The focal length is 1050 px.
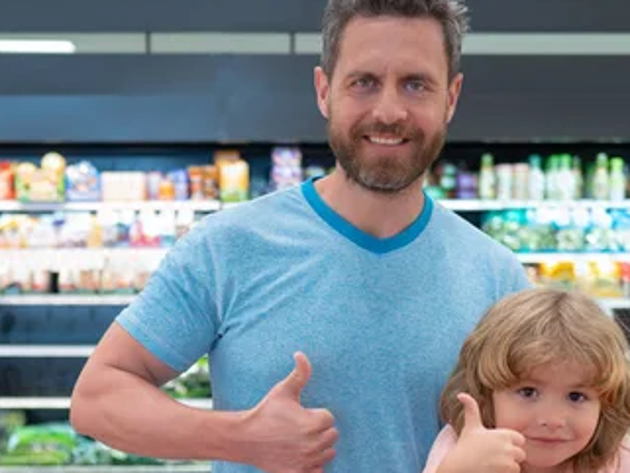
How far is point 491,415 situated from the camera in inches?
58.8

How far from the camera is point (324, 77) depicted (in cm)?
169

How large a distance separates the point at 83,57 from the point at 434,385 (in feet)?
11.9

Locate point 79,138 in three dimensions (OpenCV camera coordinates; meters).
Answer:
(-1.08, -0.45, 4.87)

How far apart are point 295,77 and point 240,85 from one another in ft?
0.84

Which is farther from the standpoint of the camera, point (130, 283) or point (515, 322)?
point (130, 283)

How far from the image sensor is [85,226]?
519 cm

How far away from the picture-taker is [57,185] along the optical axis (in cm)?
503

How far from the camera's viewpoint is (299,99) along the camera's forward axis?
16.0ft

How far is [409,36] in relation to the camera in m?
1.56

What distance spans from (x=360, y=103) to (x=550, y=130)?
3457mm

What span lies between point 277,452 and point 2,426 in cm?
411

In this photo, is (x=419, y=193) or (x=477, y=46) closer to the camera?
(x=419, y=193)

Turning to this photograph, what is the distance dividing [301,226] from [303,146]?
141 inches

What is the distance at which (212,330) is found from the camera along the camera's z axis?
169 centimetres

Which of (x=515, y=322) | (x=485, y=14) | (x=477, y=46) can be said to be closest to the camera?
(x=515, y=322)

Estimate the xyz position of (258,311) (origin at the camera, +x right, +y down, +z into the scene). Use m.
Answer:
(-0.09, 0.12, 1.64)

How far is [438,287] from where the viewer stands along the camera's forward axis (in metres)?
1.67

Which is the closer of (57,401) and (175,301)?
(175,301)

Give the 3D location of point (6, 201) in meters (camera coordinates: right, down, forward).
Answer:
(-1.46, -0.17, 5.03)

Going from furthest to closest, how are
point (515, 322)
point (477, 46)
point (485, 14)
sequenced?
point (477, 46)
point (485, 14)
point (515, 322)

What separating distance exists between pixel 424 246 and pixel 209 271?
1.14ft

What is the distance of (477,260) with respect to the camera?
1.76 meters
